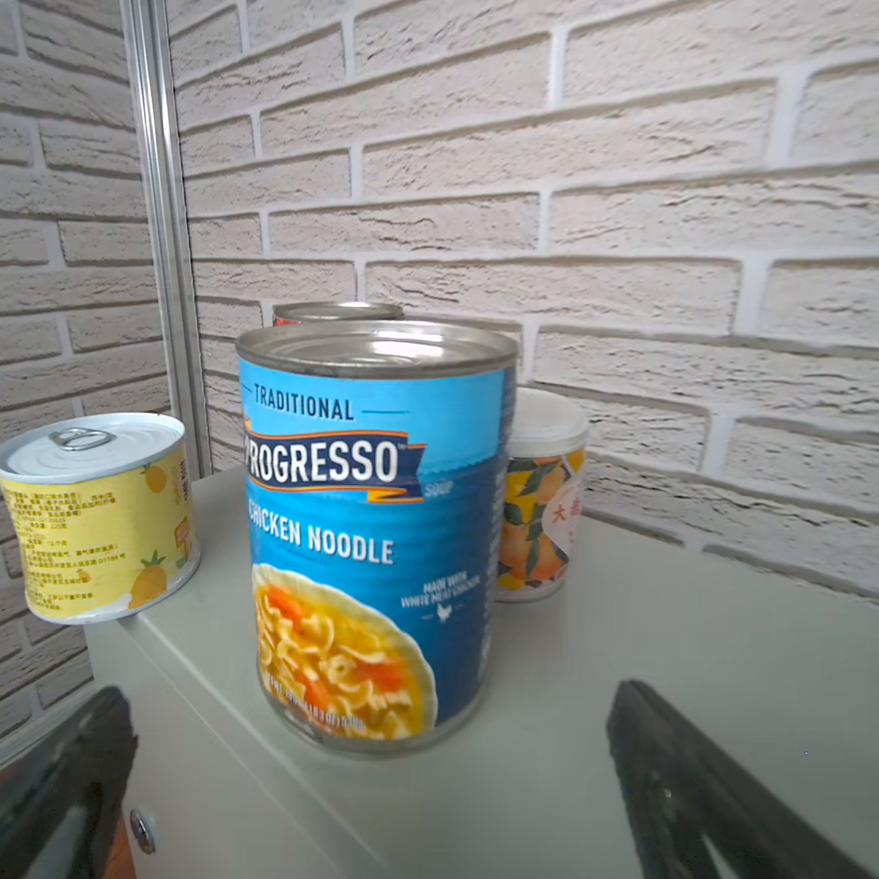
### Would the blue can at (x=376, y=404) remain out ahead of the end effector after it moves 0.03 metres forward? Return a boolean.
true

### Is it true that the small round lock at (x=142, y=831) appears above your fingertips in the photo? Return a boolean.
False.

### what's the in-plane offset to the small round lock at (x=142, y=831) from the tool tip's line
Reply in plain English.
0.135 metres to the left and 0.252 metres down, then it's aligned.

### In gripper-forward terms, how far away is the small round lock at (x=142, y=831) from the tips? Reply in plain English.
The small round lock at (x=142, y=831) is 0.104 metres ahead.

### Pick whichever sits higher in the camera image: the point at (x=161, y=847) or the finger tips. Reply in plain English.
The finger tips are higher in the camera image.

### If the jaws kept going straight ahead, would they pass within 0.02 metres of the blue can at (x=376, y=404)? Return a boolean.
false

